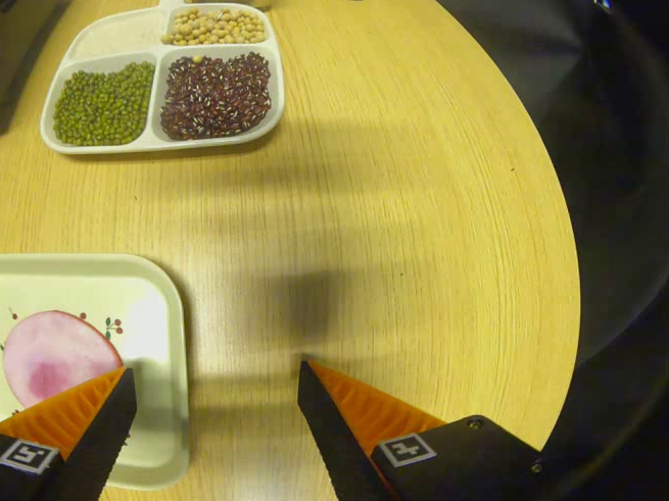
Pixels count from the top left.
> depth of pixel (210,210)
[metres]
0.16 metres
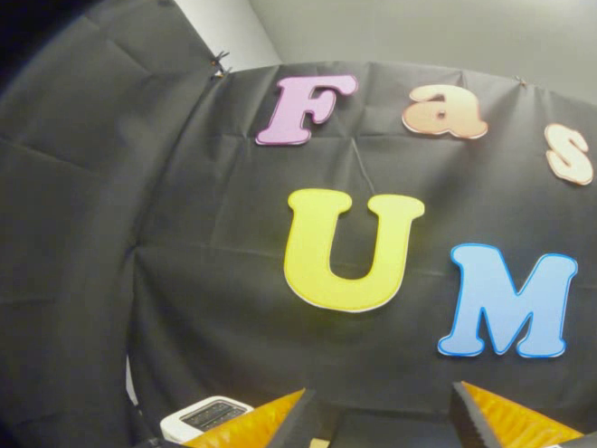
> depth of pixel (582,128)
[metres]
0.57 metres
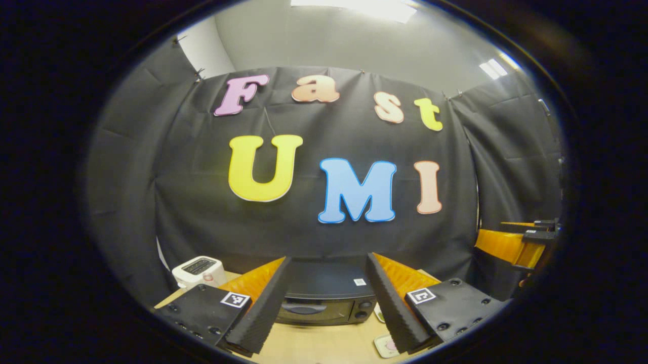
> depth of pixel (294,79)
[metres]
0.72 metres
